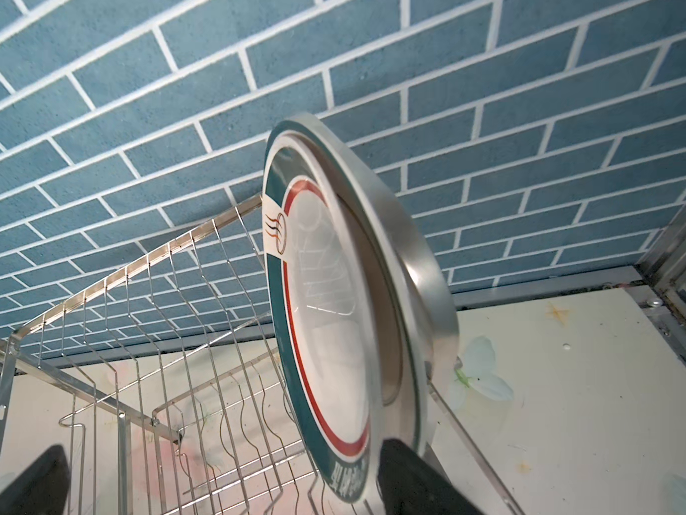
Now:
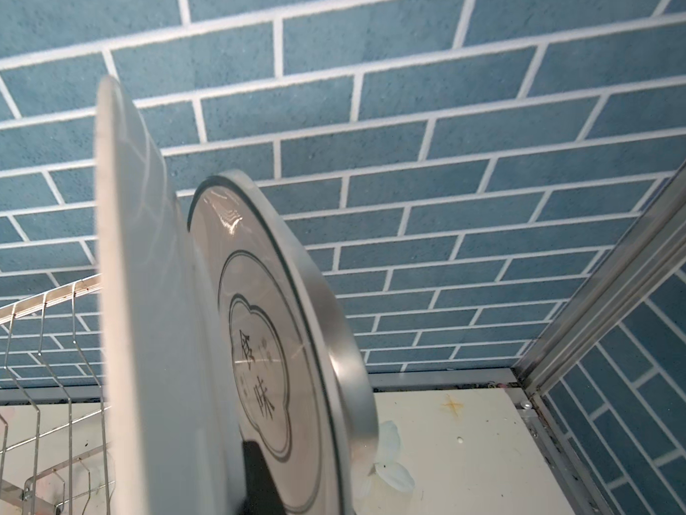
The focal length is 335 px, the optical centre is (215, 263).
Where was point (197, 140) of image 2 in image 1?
[247, 89]
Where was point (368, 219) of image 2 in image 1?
[435, 128]
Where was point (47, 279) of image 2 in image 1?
[136, 247]
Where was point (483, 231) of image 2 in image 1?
[580, 112]
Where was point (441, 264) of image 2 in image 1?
[528, 161]
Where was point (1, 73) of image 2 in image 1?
[75, 73]
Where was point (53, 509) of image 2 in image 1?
[176, 434]
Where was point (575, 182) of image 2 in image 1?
out of view
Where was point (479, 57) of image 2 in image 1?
out of view
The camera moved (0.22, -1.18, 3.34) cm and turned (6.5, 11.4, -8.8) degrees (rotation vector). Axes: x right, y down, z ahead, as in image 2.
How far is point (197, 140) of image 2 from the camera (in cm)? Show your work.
In image 1: (247, 89)
Lens distortion: small, but non-square pixels can throw off triangulation
Depth ≈ 29.1 cm
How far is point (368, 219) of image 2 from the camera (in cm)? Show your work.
In image 1: (435, 128)
Lens distortion: small, but non-square pixels can throw off triangulation
Depth ≈ 34.3 cm
